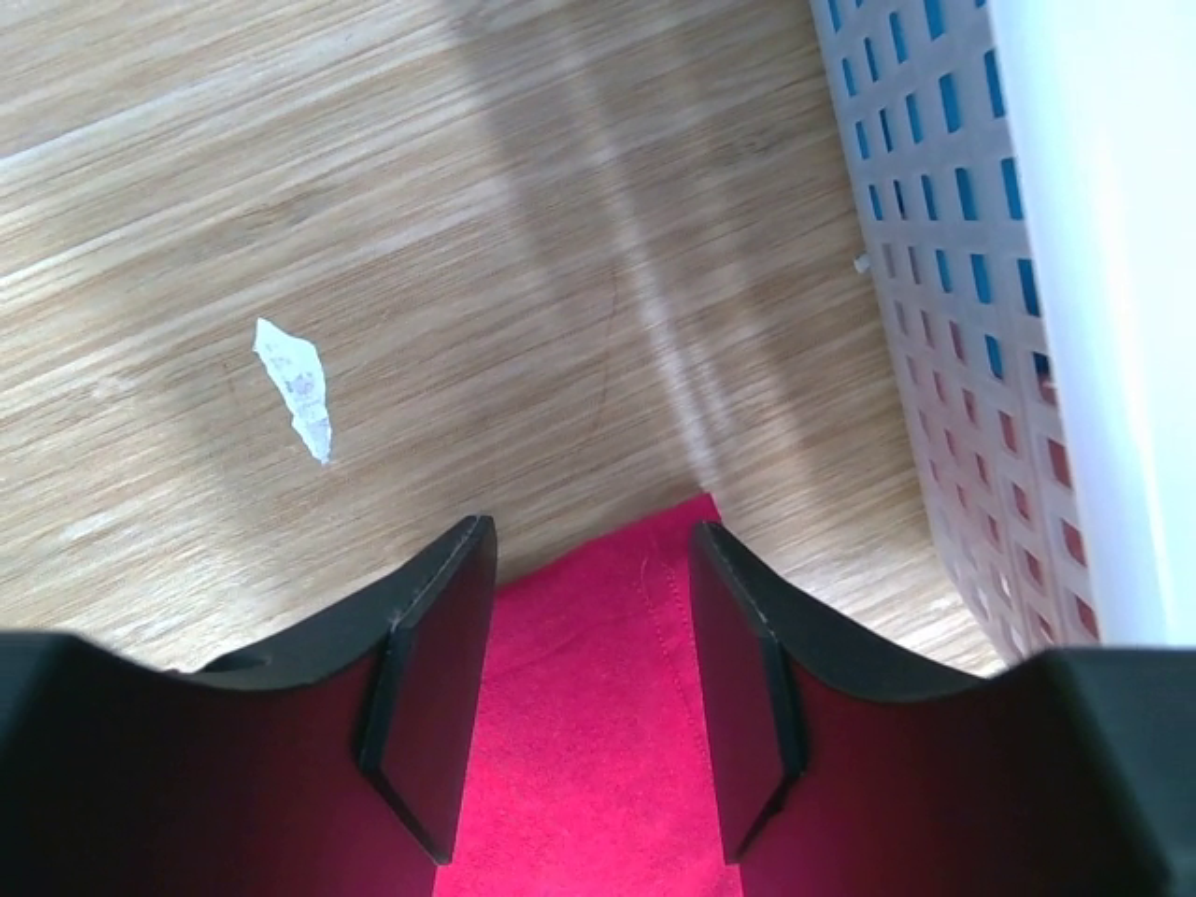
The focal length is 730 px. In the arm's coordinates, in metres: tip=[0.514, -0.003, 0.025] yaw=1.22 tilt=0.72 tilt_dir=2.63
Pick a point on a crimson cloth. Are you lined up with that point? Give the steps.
Crimson cloth: at (587, 783)
Spot straight below the gripper: (582, 525)
Gap right in the image ≈ 0.002 m
Gap up in the image ≈ -0.063 m
Image right, in the arm's axes = (cos(yaw), sin(yaw)) = (cos(1.22), sin(1.22)) = (0.344, 0.939)
Image up, in the arm's axes = (-sin(yaw), cos(yaw)) = (-0.939, 0.344)
Move = gap right × image right + gap up × image up = 0.002 × (0.344, 0.939) + (-0.063) × (-0.939, 0.344) = (0.060, -0.020) m
New position = tip + move = (0.514, -0.003) + (0.060, -0.020) = (0.574, -0.023) m
Distance to move = √(0.060² + (-0.020)²) = 0.063 m
Lined up (within 0.02 m)? 0.063 ≥ 0.02, so no
